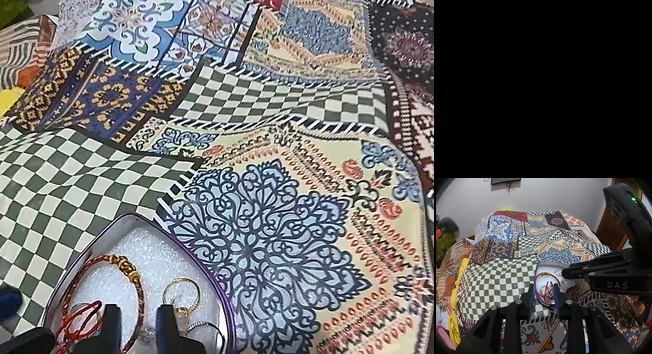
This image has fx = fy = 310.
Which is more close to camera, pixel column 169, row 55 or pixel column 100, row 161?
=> Should be pixel column 100, row 161.
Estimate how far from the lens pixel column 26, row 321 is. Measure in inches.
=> Around 6.3 in.
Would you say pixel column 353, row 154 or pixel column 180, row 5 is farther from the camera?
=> Pixel column 180, row 5 is deeper.
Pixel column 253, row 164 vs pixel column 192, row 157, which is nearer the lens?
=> Pixel column 253, row 164 is nearer.
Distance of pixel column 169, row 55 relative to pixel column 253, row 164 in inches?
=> ~8.1 in
